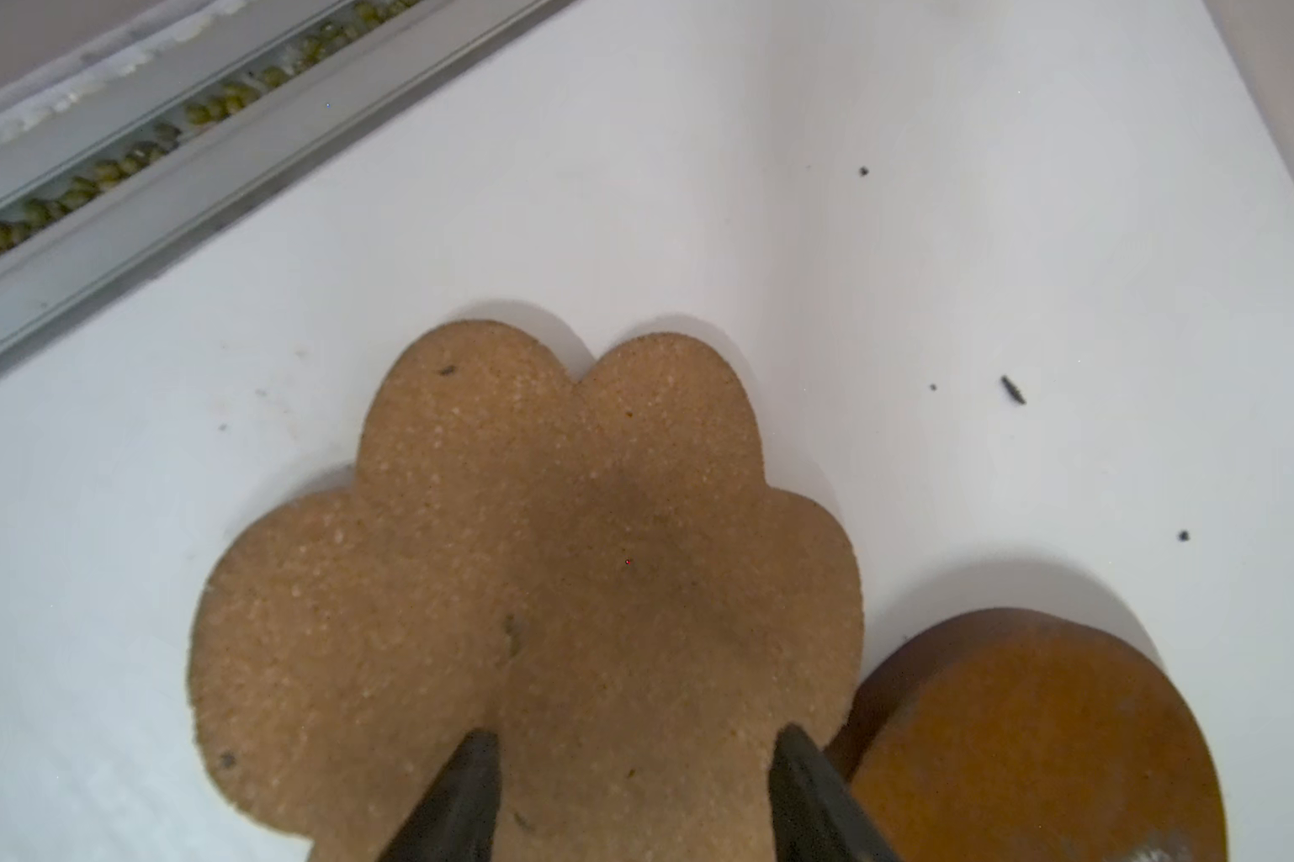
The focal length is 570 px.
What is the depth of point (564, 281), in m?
0.110
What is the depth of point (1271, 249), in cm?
15.9
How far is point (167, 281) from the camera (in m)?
0.094
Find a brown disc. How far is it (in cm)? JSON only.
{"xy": [1037, 789], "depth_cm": 12.3}
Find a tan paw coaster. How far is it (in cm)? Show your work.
Position in the image: (561, 575)
Edges: (193, 633), (861, 633)
Span in the image = 861 - 193 = 668 px
Actual span ~ 11.6 cm
Depth = focal length * actual span / span in the image = 570 * 11.6 / 668 = 9.9 cm
